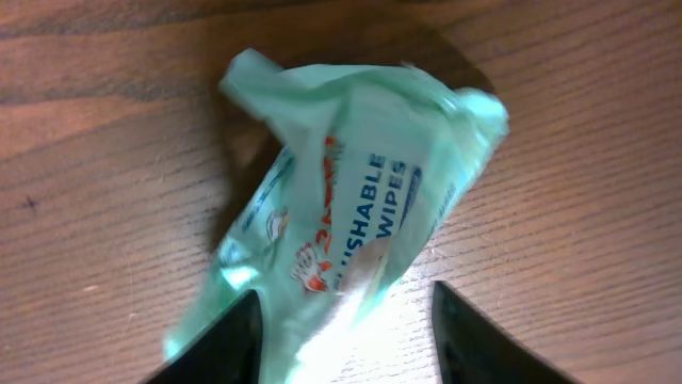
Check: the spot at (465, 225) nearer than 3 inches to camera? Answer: No
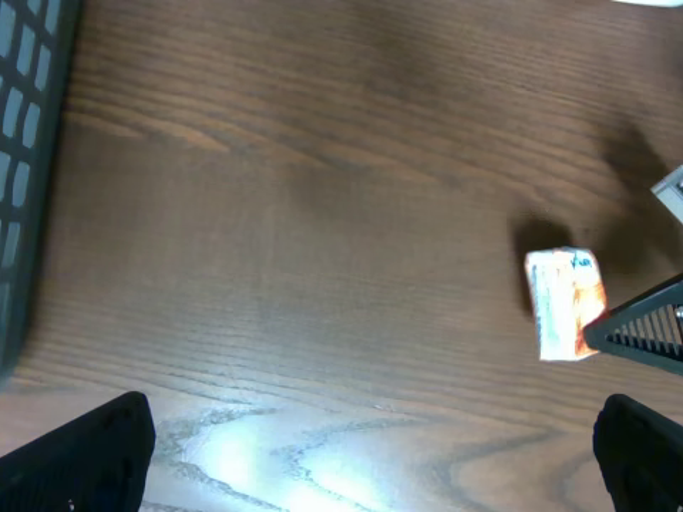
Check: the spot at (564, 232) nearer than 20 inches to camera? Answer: Yes
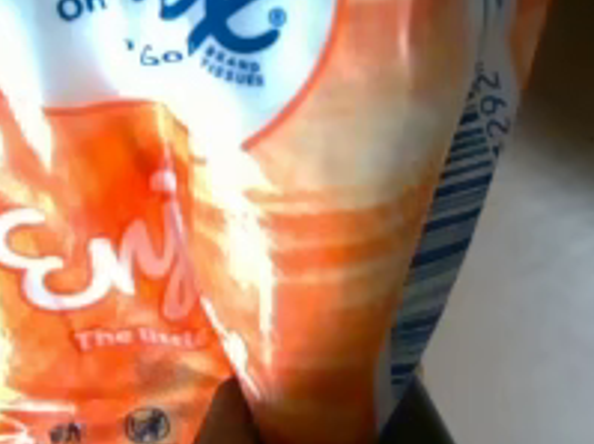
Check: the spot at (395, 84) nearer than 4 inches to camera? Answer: Yes
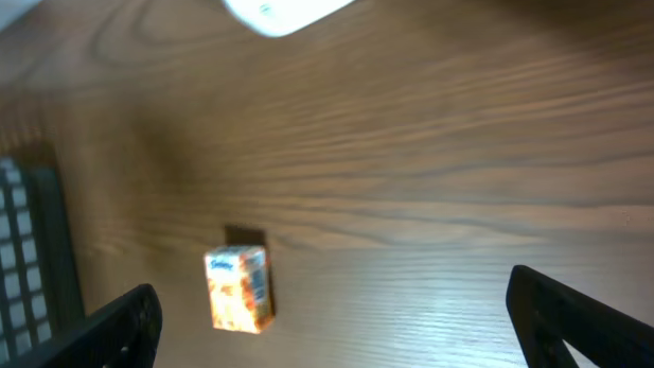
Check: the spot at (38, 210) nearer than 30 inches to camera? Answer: Yes
